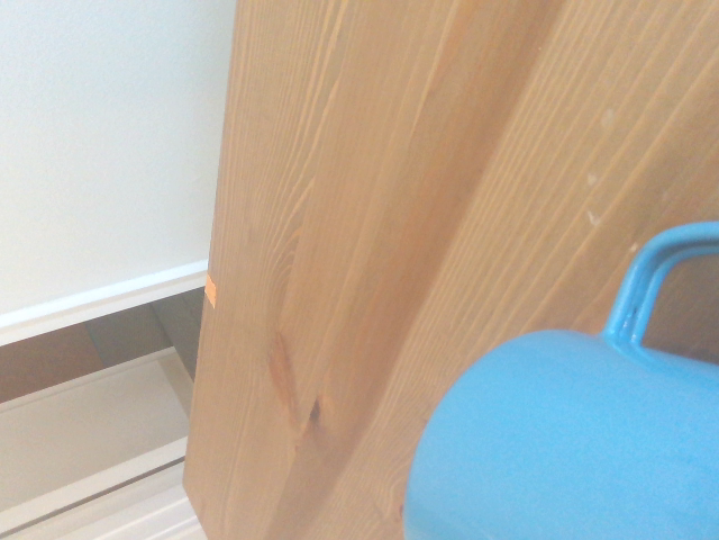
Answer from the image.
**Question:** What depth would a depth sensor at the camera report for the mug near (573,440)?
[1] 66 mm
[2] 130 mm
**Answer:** [2]

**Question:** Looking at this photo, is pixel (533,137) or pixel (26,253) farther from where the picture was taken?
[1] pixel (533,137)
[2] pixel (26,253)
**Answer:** [2]

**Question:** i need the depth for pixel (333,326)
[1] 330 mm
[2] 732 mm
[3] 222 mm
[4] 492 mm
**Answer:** [1]

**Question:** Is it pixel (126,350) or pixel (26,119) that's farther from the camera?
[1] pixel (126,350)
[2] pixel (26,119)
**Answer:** [1]

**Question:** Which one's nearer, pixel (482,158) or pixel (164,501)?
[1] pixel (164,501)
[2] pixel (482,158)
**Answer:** [2]

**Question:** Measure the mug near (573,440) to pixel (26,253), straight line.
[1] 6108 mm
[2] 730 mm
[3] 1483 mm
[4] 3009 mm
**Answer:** [2]

